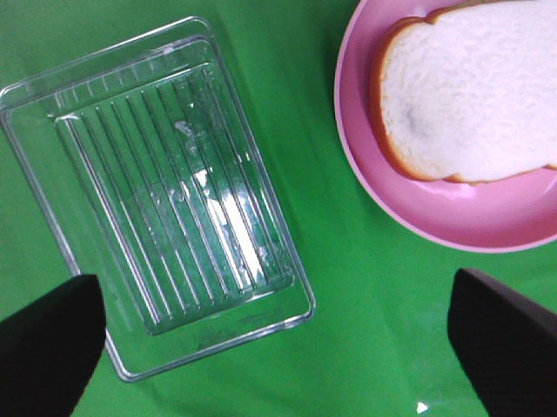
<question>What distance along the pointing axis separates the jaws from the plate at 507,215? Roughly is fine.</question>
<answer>7 inches.</answer>
